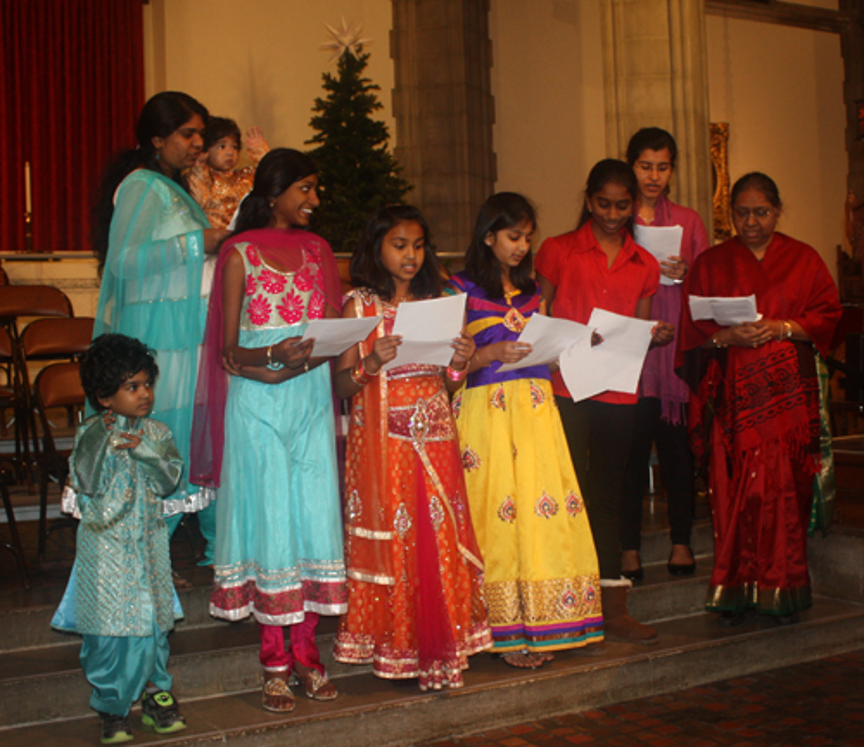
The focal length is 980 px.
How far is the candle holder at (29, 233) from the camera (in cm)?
803.1
